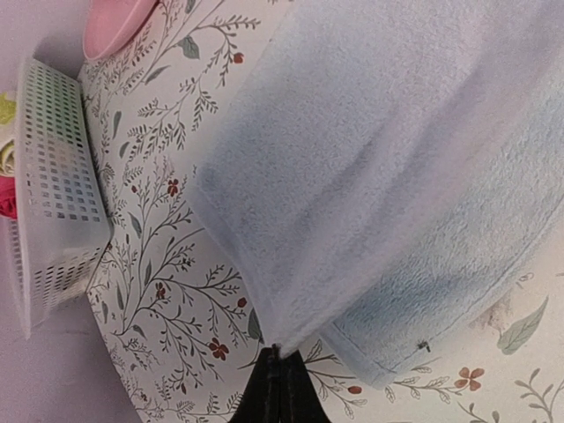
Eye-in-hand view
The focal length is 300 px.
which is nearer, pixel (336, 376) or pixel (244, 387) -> Pixel (336, 376).
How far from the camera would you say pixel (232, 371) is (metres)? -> 0.192 metres.
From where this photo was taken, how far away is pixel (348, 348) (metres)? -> 0.142 metres.
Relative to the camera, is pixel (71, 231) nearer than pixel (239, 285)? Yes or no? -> No.
